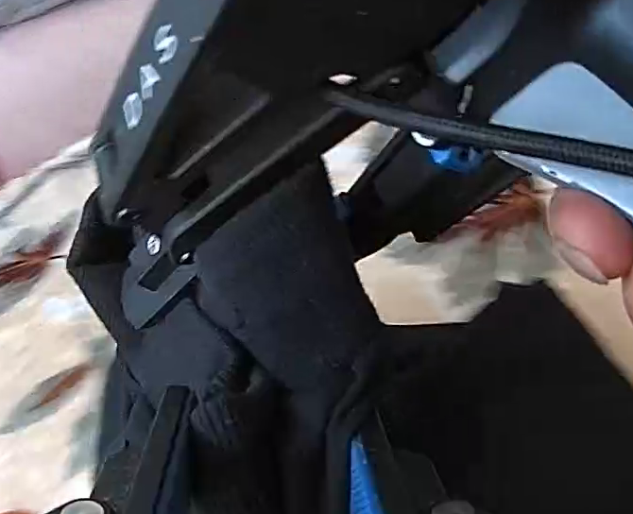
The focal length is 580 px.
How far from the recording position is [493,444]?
0.24m

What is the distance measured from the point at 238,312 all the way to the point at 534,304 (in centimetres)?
21.5

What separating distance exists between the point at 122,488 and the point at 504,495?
0.596ft

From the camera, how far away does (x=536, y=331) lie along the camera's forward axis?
0.28 meters

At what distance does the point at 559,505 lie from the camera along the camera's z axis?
213 millimetres

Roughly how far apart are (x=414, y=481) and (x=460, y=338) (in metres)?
0.20

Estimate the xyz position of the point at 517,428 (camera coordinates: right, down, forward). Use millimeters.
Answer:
(92, 77, 245)

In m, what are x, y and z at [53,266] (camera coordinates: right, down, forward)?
(-0.218, 0.009, 0.450)

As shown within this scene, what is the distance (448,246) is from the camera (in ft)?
1.24

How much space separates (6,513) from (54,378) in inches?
4.09

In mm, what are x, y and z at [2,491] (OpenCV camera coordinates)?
(-171, 131, 269)

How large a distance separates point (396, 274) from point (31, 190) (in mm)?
446

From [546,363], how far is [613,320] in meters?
0.06

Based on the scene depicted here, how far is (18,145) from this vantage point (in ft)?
2.21

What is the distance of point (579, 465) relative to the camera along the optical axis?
0.738 feet

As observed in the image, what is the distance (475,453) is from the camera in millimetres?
239

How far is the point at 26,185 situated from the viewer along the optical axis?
2.013 ft

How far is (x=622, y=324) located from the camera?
285 millimetres
